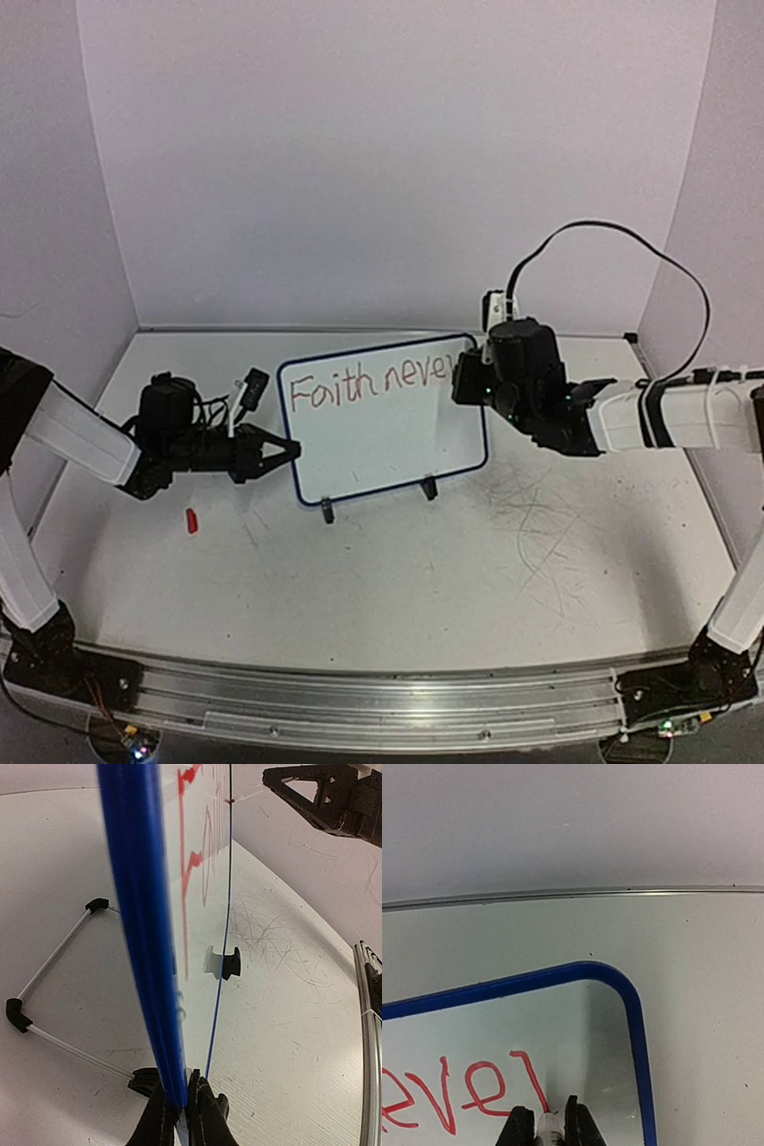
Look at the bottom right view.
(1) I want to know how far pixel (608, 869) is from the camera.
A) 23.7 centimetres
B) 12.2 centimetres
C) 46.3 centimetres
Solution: C
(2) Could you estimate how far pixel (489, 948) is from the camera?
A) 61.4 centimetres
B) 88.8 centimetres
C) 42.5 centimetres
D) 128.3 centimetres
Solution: C
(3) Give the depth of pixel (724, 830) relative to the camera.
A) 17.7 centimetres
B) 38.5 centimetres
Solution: B
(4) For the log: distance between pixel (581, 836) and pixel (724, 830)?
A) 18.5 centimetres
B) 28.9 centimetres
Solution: A
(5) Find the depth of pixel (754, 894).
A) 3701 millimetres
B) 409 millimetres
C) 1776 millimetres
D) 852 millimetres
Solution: B
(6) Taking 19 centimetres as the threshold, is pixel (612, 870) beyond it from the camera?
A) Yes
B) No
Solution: A
